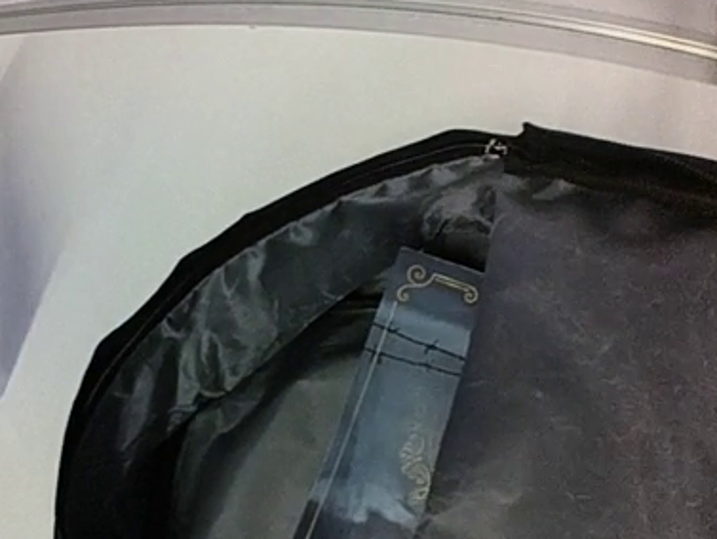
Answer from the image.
Input: Estimate the distance between the camera and point [65, 92]. (in inches) Round it. Number only.
Output: 19
Input: Let me know the depth of point [265, 482]. (in inches) Round it. Number only.
Output: 12
Input: Where along the depth axis is point [335, 25], counting from the camera in inches? Round it. Number only.
Output: 17
Input: Camera distance of point [434, 124] in inches? Round it. Number only.
Output: 14
Input: depth check: point [341, 322] vs point [396, 530], which is farther
Output: point [341, 322]
